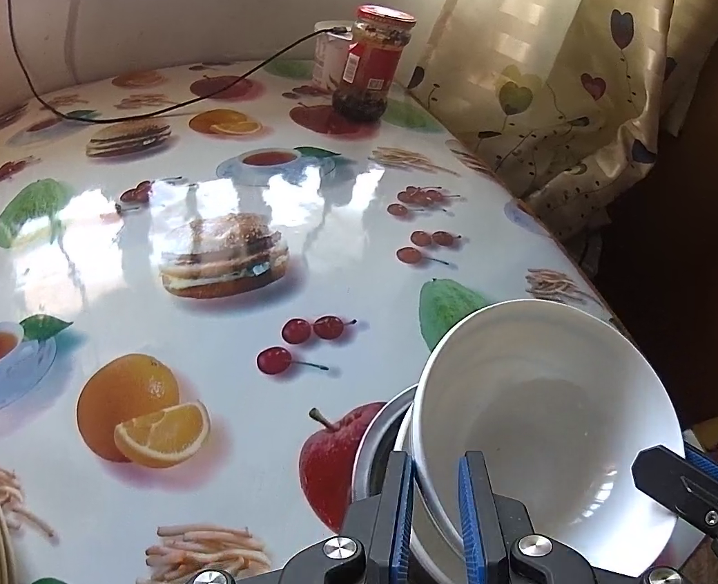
Input: From the camera, how far is pixel (190, 309)?
1) 6.9 cm 2) 16.5 cm 3) 10.7 cm 4) 25.5 cm
Output: 4
Input: If I'm looking through this camera, how far away is pixel (378, 33)?
1) 25.0 cm 2) 39.6 cm 3) 10.0 cm 4) 15.9 cm
Output: 2
Input: Is pixel (304, 254) farther from the camera than pixel (235, 559)?
1) Yes 2) No
Output: 1
Input: What is the depth value of pixel (366, 368)?
1) 25.3 cm 2) 43.2 cm 3) 14.8 cm
Output: 1
